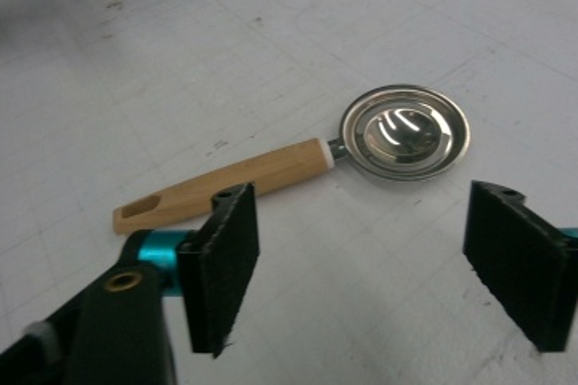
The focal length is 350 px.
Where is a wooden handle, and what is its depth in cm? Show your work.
Pixel: (301, 161)
Edges: (112, 225), (329, 151)
Span in pixels = √((329 - 112)² + (225 - 151)²) = 229 px
Physical span ≈ 12.2 cm
Distance from the camera = focal length × physical span / span in pixels = 350 × 12.2 / 229 = 18.6 cm
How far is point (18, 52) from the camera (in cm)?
30.8
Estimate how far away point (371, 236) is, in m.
0.175
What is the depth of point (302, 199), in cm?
19.2
